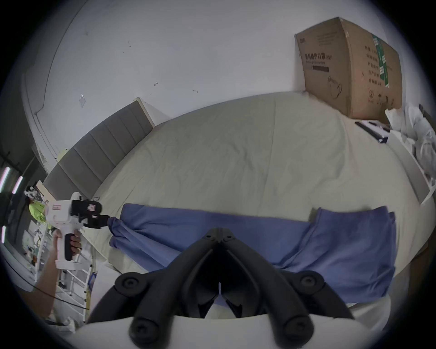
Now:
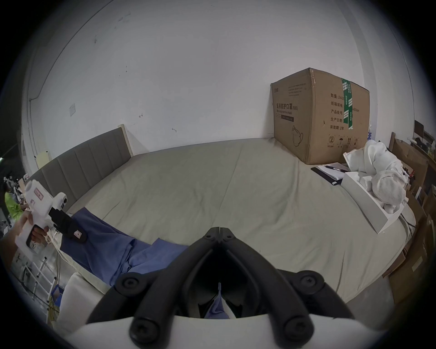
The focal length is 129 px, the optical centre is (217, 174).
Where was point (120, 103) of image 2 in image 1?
[131, 78]
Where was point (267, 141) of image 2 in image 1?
[300, 94]
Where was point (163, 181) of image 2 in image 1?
[193, 141]
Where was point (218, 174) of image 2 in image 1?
[257, 126]
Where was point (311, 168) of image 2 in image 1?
[355, 122]
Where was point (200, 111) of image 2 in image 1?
[221, 67]
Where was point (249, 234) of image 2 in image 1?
[312, 191]
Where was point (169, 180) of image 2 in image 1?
[200, 138]
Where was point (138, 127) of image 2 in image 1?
[156, 96]
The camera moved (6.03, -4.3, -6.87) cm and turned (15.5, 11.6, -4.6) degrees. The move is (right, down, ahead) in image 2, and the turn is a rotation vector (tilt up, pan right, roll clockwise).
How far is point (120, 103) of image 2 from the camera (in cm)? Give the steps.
Match in image 1: (131, 78)
Lens distortion: too large to triangulate
Depth: about 98.7 cm
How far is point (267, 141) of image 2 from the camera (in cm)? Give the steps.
Match in image 1: (300, 94)
Lens distortion: too large to triangulate
Depth: about 97.1 cm
